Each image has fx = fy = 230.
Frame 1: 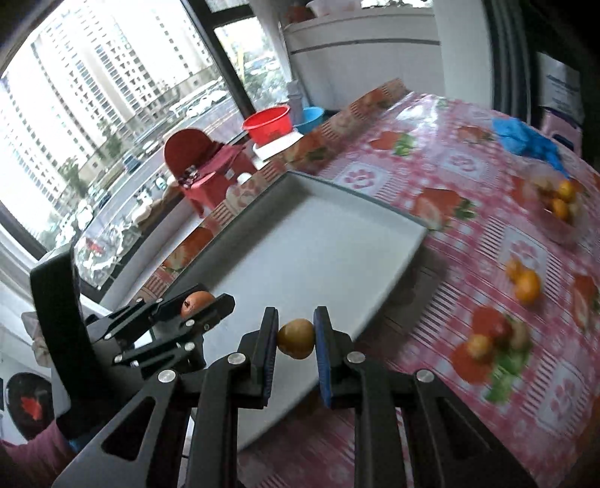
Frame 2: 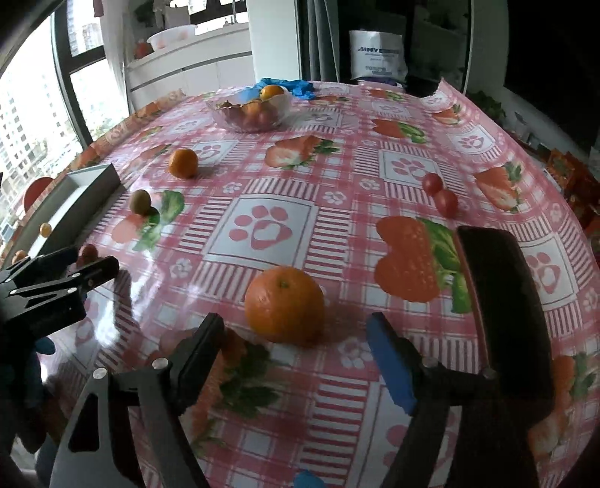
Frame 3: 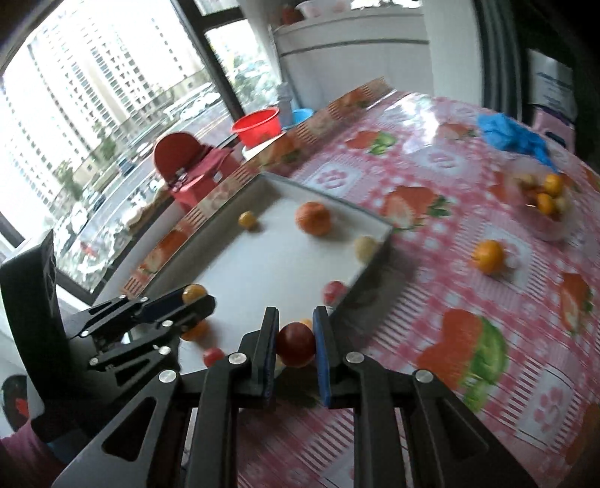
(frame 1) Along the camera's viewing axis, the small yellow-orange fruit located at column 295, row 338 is 10.0 centimeters out.
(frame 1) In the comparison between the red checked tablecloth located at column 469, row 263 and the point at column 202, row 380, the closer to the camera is the point at column 202, row 380.
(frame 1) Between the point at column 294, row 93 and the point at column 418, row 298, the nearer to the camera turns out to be the point at column 418, row 298.
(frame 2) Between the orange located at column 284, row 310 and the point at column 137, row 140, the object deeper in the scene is the point at column 137, row 140.
